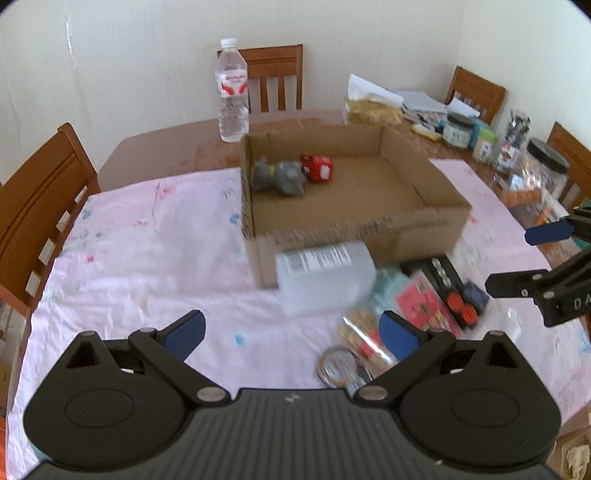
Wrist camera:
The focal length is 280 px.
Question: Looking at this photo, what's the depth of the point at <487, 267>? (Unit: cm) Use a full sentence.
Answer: The point at <487, 267> sits 30.3 centimeters from the camera.

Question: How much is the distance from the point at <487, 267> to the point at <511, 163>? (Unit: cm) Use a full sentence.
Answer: The distance separating the point at <487, 267> and the point at <511, 163> is roughly 34.8 centimeters.

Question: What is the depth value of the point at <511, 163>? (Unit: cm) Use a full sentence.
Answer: The distance between the lens and the point at <511, 163> is 45.0 centimeters.

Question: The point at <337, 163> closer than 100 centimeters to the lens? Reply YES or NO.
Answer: YES

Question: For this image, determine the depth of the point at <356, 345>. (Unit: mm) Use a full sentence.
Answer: The depth of the point at <356, 345> is 232 millimeters.

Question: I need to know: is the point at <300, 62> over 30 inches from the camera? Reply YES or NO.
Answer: YES

